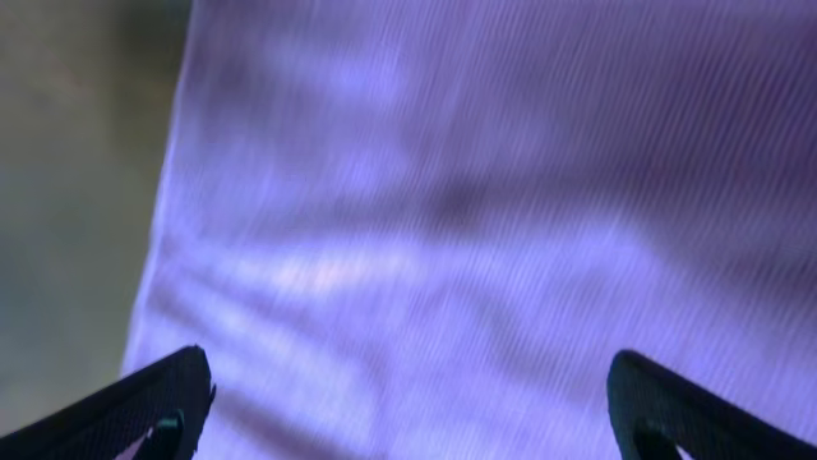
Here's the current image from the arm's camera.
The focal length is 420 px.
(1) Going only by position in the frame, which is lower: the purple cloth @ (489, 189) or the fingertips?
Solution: the fingertips
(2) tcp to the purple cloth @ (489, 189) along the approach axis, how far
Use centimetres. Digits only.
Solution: 6.7
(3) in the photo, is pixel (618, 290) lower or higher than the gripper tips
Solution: higher
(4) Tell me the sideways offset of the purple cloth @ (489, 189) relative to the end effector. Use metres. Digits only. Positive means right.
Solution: 0.030
